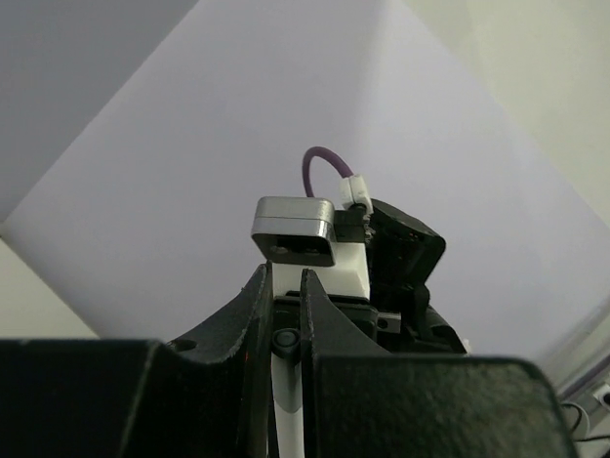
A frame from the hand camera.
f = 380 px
Along the viewing direction, how far away is the spot at (172, 85), in cm? Digits only.
74.7

Along the viewing direction, how far away is the spot at (431, 14), in cm? Digits only.
71.5

Along the viewing direction, how far away is the spot at (552, 87), in cm? Digits only.
71.4

Along the viewing direction, how far away is the spot at (189, 59), in cm? Digits only.
74.1

Along the viewing direction, how far away is the spot at (160, 100), in cm? Digits only.
75.0

